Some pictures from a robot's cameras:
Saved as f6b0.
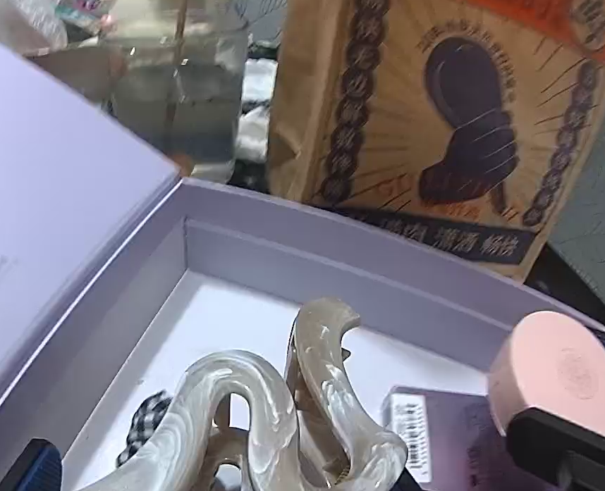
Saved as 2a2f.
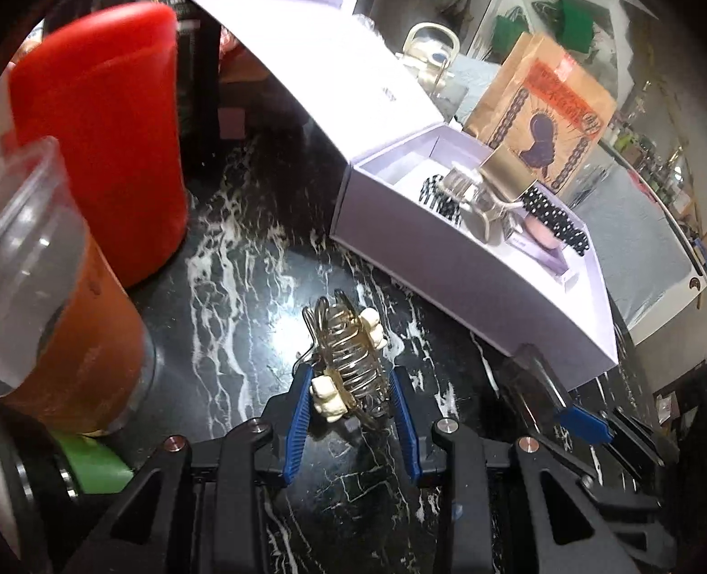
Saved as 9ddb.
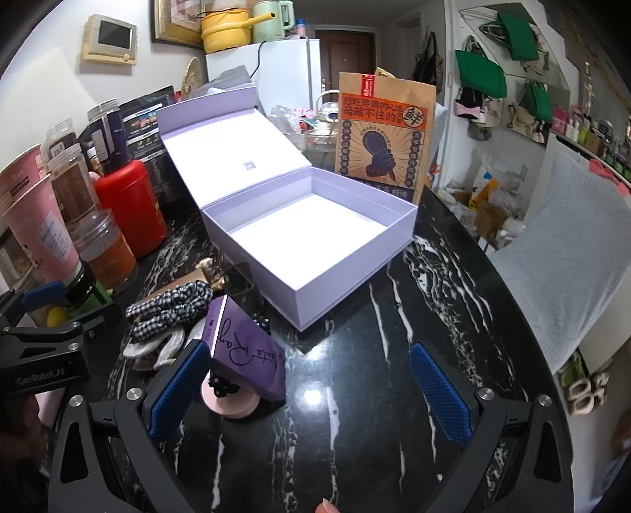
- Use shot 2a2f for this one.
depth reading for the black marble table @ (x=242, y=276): 15.7 centimeters.
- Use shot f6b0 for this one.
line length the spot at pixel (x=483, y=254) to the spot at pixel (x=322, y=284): 9.7 centimeters.
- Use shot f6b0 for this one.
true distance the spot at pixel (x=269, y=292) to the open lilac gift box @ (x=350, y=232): 5.5 centimeters.
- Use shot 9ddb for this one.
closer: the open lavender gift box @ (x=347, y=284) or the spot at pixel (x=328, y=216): The open lavender gift box @ (x=347, y=284).
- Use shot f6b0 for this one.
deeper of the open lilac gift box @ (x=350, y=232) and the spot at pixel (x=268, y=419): The open lilac gift box @ (x=350, y=232).
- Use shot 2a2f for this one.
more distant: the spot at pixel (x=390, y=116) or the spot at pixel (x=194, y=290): The spot at pixel (x=390, y=116).
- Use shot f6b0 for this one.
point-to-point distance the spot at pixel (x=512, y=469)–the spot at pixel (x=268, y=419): 12.0 centimeters.
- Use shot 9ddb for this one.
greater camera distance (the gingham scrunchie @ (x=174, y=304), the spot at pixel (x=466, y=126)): The spot at pixel (x=466, y=126).
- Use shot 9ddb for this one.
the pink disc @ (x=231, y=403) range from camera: 16.8 centimeters.
